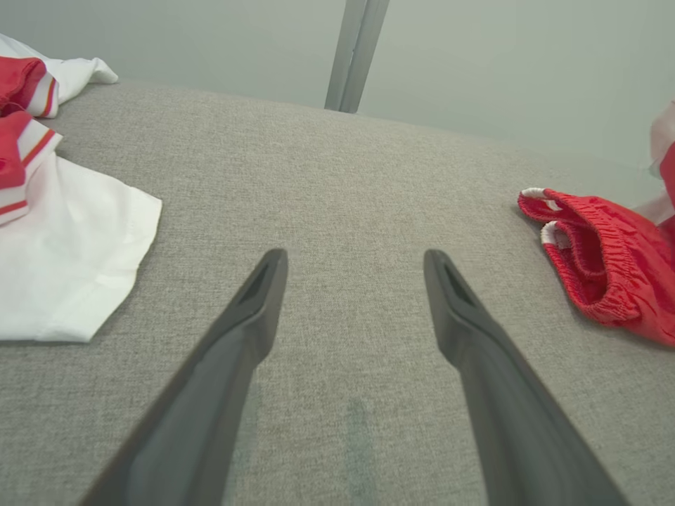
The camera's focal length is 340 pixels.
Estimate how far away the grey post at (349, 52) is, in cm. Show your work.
Physical size ~ 7.0 cm
Edge pixels: (336, 50), (371, 57)
Size in the image = sqrt((371 - 336)**2 + (57 - 50)**2) = 36 px
Depth = focal length * physical size / size in the image = 340 * 7.0 / 36 = 66.1 cm
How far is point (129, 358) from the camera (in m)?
0.143
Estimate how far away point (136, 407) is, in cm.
13.1
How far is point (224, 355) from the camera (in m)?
0.069
